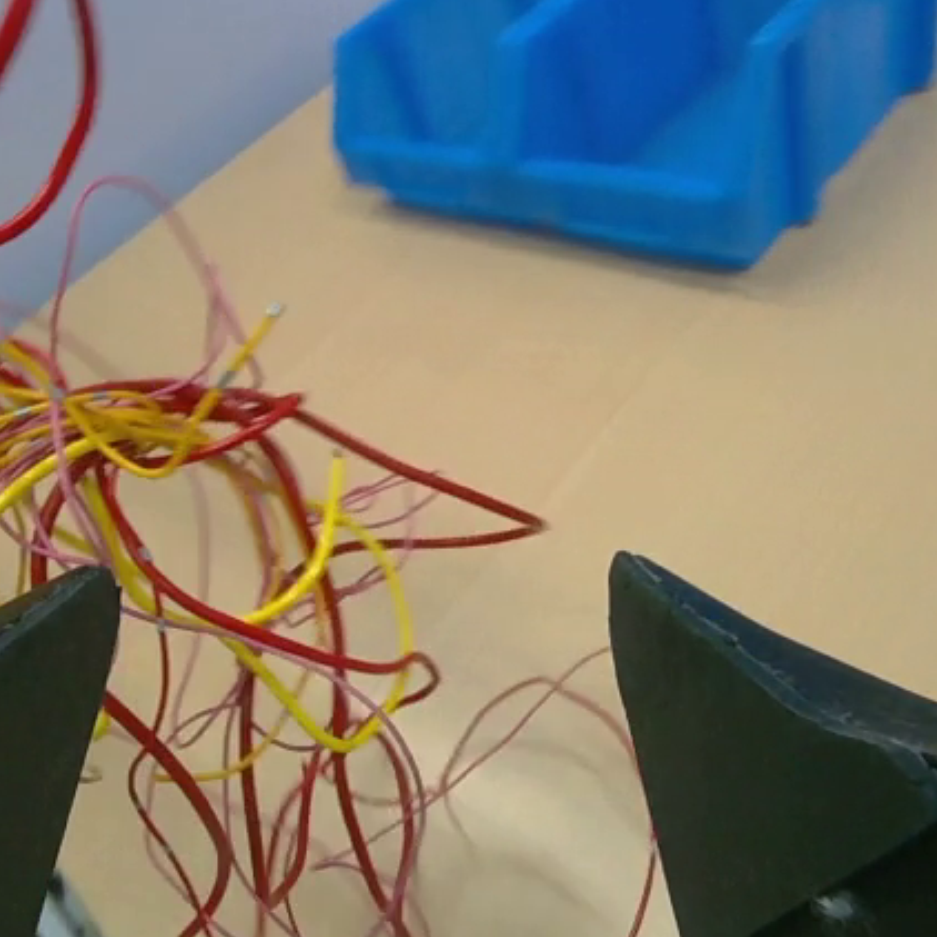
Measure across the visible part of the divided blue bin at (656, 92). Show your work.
Physical size ≈ 33.6 cm
Opposite edges: (336, 96), (900, 96)
Size in the image = 900 − 336 = 564 px
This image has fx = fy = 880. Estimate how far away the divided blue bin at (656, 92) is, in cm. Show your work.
Distance = focal length × physical size ÷ size in the image = 880 × 33.6 ÷ 564 = 52.4 cm
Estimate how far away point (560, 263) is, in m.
0.51
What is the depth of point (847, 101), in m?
0.45
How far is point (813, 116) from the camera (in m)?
0.42
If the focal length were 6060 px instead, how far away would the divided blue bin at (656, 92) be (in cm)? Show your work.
Distance = focal length × physical size ÷ size in the image = 6060 × 33.6 ÷ 564 = 361.0 cm
